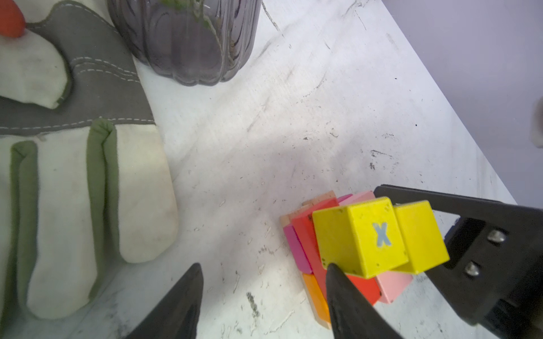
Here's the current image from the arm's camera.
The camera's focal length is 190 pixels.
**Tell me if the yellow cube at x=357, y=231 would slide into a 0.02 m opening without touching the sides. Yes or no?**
No

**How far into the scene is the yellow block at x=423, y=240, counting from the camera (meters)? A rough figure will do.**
0.10 m

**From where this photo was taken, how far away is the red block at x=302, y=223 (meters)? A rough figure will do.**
0.11 m

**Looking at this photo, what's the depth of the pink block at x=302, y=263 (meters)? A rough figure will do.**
0.12 m

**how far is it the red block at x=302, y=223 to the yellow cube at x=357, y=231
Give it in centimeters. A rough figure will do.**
3 cm

